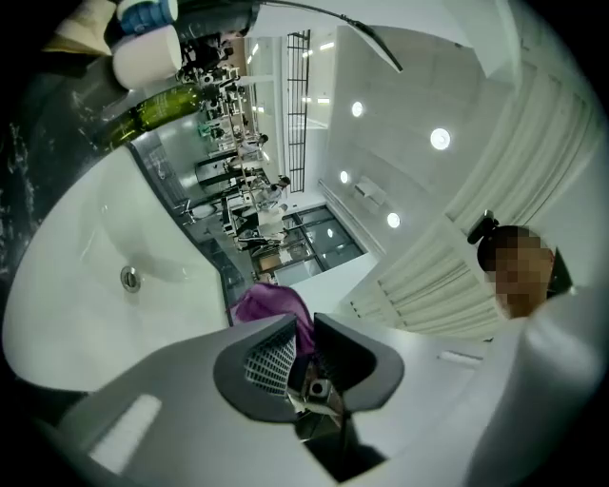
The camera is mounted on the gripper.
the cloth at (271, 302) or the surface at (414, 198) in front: cloth at (271, 302)
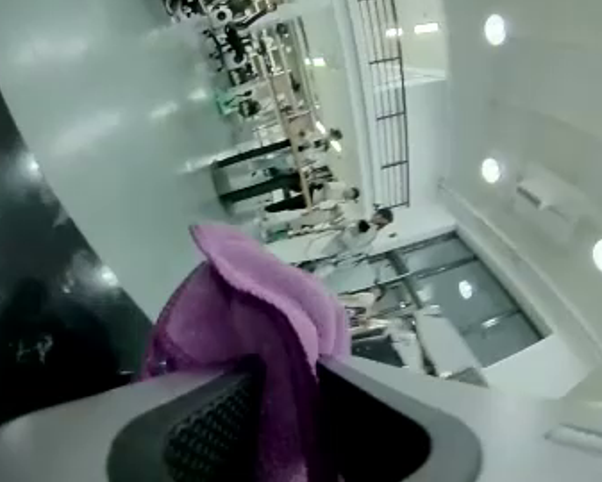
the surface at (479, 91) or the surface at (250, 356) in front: surface at (250, 356)
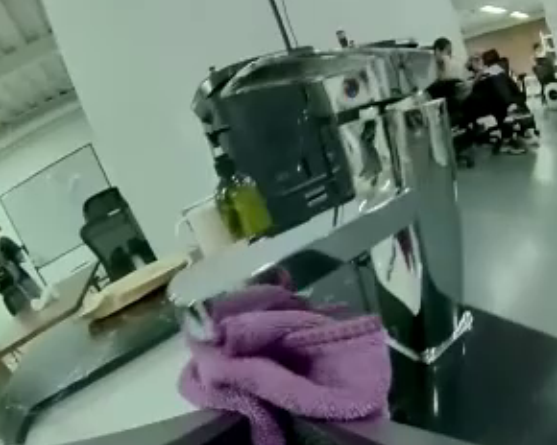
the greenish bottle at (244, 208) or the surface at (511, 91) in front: greenish bottle at (244, 208)
